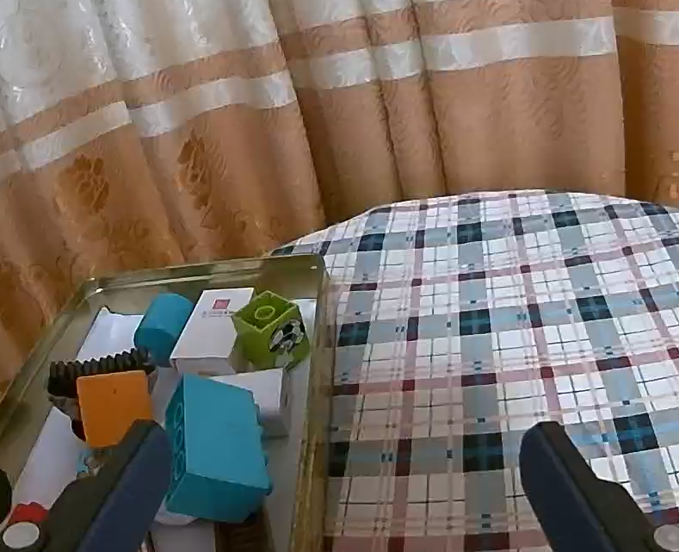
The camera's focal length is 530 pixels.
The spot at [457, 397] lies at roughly 29.2cm from the camera.
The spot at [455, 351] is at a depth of 32.4cm.
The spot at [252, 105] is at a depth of 53.0cm.
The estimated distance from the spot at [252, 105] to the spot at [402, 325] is 30.5cm.
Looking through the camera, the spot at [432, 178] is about 52.3cm away.
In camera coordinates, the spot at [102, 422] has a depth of 25.1cm.
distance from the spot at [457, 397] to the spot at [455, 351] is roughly 3.9cm
